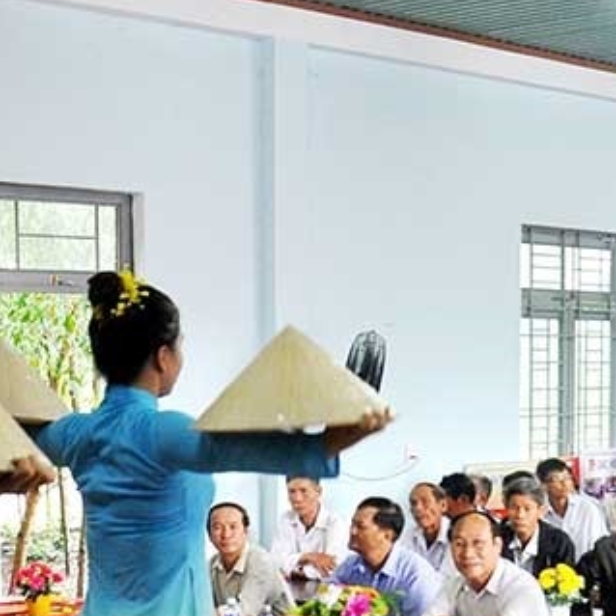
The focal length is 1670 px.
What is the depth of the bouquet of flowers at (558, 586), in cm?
656.6
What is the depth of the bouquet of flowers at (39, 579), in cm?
730.1
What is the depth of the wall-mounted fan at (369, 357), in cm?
954.7
